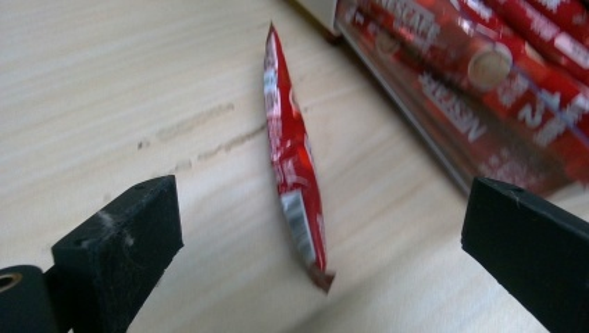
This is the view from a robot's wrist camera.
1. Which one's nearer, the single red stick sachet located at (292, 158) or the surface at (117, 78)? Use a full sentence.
Of the single red stick sachet located at (292, 158) and the surface at (117, 78), the lower depth value goes to the single red stick sachet located at (292, 158).
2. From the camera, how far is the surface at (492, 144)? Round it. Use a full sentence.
The depth of the surface at (492, 144) is 13 cm.
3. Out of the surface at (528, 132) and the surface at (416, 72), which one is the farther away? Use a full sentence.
Between the surface at (528, 132) and the surface at (416, 72), the more distant from the lens is the surface at (416, 72).
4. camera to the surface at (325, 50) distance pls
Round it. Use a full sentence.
In this image, the depth of the surface at (325, 50) is roughly 20 cm.
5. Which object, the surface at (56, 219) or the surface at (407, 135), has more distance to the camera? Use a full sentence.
Measured from the camera, the farther of the surface at (56, 219) and the surface at (407, 135) is the surface at (407, 135).
